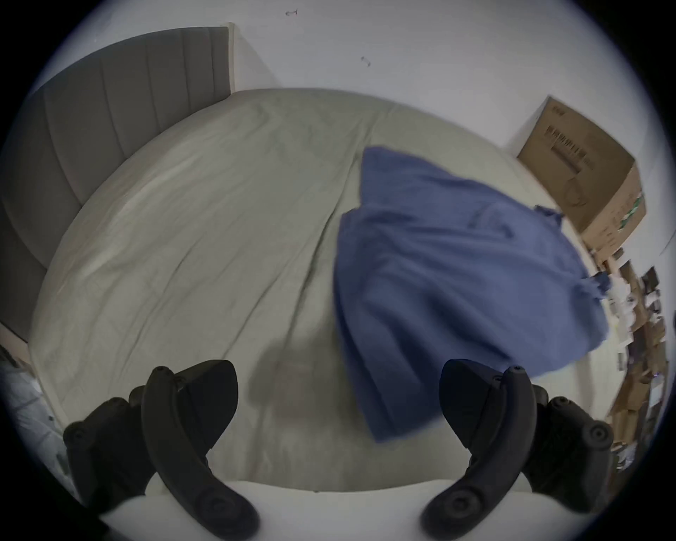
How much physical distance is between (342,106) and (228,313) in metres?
0.53

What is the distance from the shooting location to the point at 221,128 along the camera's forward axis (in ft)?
0.85

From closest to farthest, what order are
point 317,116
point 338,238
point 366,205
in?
point 338,238 → point 366,205 → point 317,116

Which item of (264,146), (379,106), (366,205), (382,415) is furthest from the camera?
(379,106)

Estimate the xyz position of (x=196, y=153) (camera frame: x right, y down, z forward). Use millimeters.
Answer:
(-203, -169, 206)

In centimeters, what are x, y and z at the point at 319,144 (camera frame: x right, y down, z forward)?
(-2.5, -17.4, 23.8)

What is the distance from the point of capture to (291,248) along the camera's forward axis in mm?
140

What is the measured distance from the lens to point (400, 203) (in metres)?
0.19

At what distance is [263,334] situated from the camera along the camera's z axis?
0.11m

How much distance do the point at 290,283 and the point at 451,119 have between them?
1055mm

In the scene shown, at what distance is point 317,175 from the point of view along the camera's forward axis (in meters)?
0.19

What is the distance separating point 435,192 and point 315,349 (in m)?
0.22

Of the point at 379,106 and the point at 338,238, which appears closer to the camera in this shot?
the point at 338,238

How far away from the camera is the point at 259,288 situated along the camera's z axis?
0.12 metres

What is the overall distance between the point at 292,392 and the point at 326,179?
0.19 m

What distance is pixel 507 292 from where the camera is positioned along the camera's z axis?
0.492ft

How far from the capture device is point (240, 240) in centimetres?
13.8

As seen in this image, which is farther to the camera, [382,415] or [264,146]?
[264,146]

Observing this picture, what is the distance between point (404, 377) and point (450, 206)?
195 millimetres

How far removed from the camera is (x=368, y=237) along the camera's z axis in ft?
0.52

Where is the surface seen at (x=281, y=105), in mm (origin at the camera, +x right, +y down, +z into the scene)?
(-134, -395, 356)

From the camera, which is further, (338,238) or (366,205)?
(366,205)

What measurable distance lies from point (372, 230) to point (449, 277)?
0.246 ft
